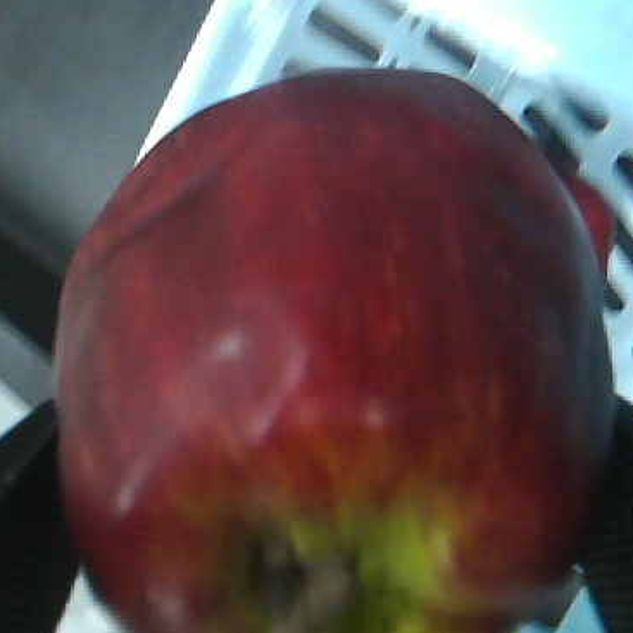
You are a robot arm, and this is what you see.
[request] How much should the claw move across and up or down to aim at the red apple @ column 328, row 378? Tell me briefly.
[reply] 0.0 centimetres left and 3.0 centimetres up to line up with the red apple @ column 328, row 378.
